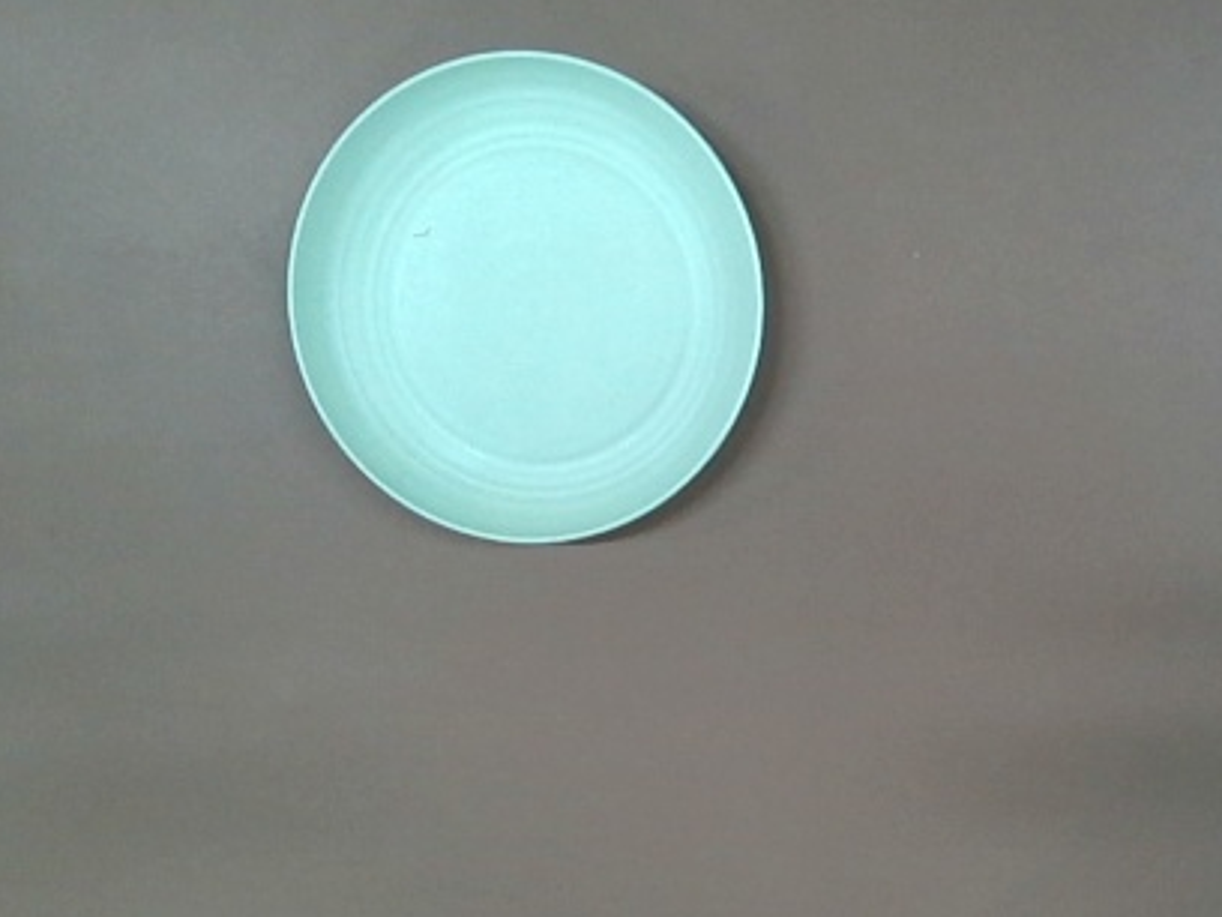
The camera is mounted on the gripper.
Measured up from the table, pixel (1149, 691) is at 0.0 inches.
